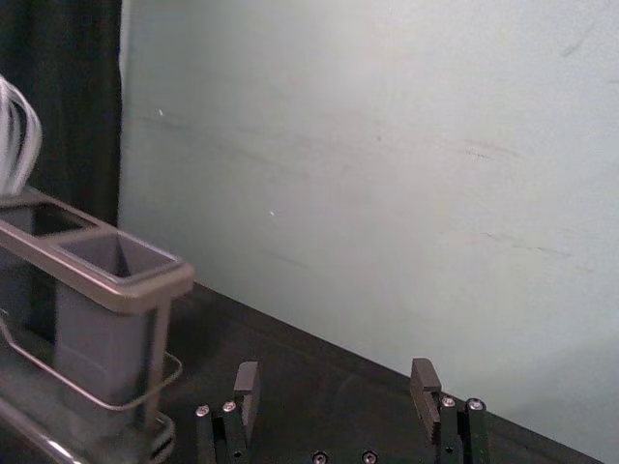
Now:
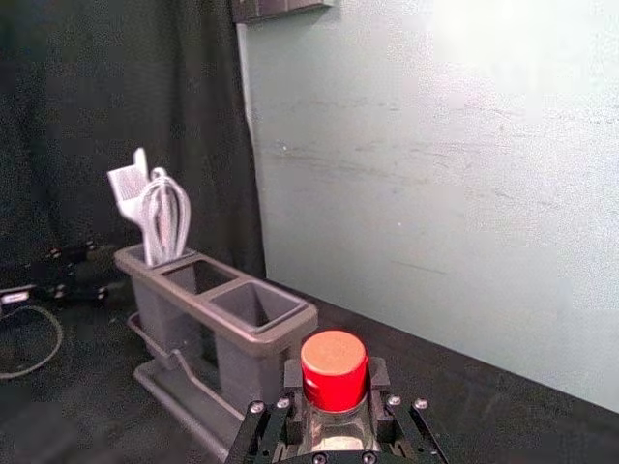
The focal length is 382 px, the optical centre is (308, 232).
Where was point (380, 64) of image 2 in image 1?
[279, 49]
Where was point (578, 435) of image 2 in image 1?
[412, 410]
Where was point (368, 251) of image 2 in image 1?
[235, 237]
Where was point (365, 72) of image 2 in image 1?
[262, 53]
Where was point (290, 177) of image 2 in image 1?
[162, 145]
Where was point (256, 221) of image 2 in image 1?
[113, 188]
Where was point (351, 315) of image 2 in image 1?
[215, 295]
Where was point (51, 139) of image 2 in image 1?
out of view
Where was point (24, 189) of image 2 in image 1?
out of view
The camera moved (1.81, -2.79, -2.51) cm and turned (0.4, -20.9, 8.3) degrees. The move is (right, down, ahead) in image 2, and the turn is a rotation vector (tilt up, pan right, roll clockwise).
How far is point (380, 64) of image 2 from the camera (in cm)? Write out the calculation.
Same point in image 1: (279, 49)
Lens distortion: small
Corrected for the turn = (279, 49) rotated by (-0.4, 20.9, -8.3) degrees = (394, 43)
Disparity in y = 43 − 64 = -21 px
Pixels from centre = 43 − 232 = -189 px
Depth = (focal length × move down − pixels from centre × move ahead) / disparity = (382 × (-2.79) − (-189) × (-2.51)) / (-21) = (-1065.78 − 474.39) / (-21) = -1540.17 / (-21) = 73.3 cm
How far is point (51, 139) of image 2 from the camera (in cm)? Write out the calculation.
Same point in image 1: out of view, so can't triangulate
Estimated depth ≈ 77.7 cm
